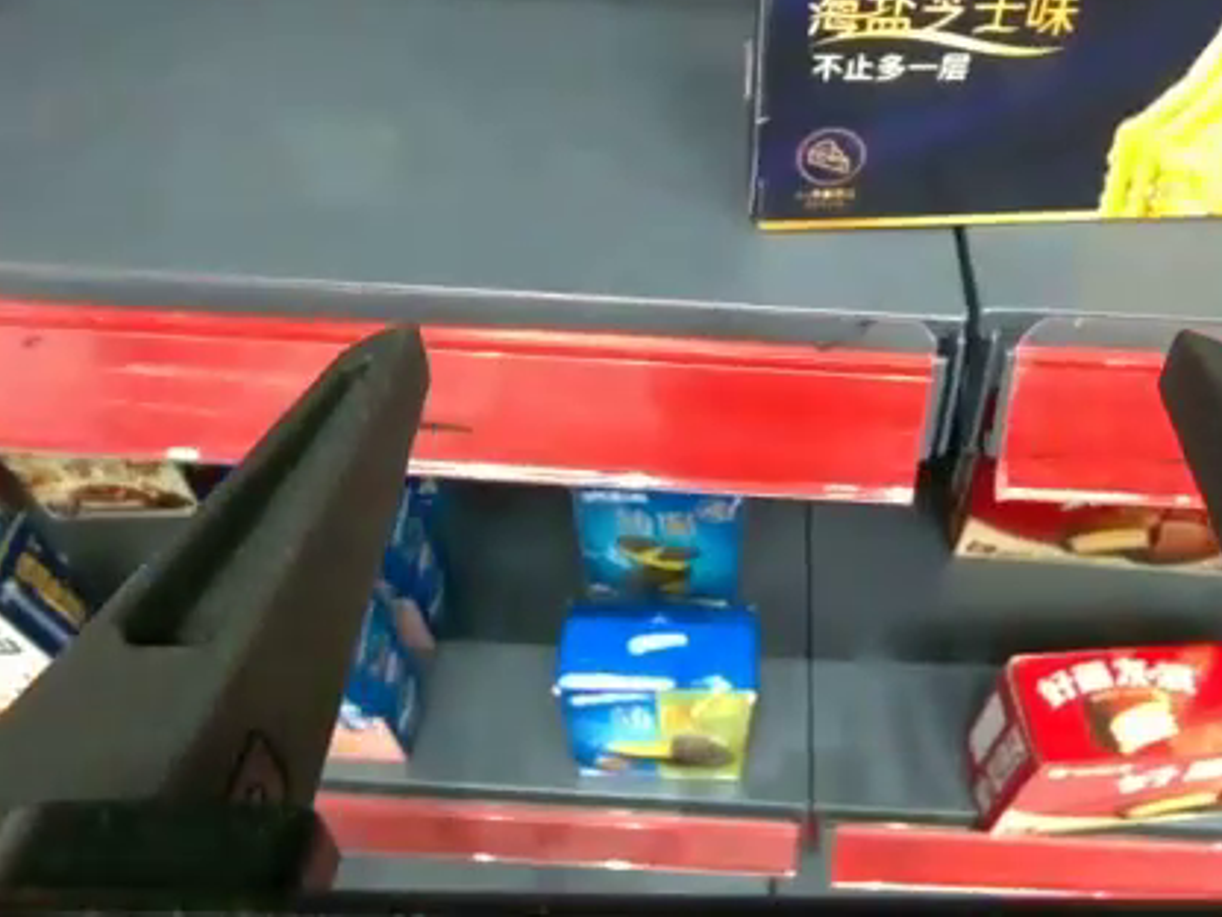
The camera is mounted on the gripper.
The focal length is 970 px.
Which way should the wrist camera pan, right or left, to bring the dark biscuit box at (1079, 36) to the middle of the image?
right

If a hook dragged the dark biscuit box at (1079, 36) horizontally until it reached the nearer side edge of the picture, would it move right or left?
right

